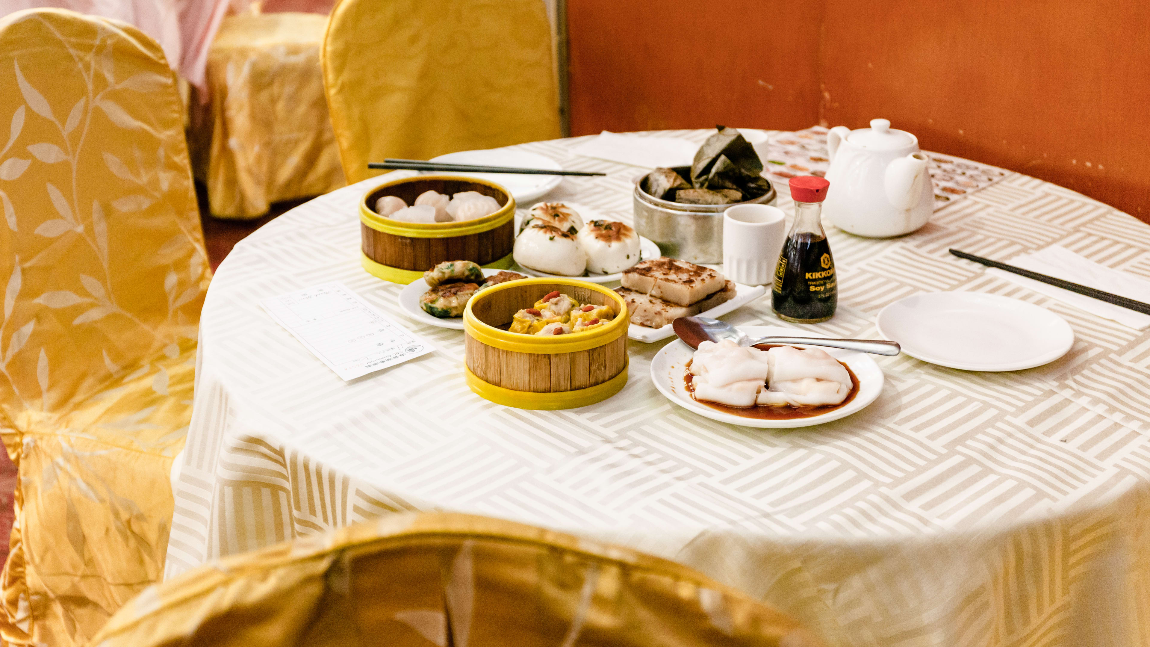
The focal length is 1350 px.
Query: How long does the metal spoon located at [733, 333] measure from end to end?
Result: Approx. 0.21m.
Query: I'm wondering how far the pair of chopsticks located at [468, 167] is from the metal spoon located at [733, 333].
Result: Approx. 0.50m.
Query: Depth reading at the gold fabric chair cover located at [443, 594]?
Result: Approx. 0.75m.
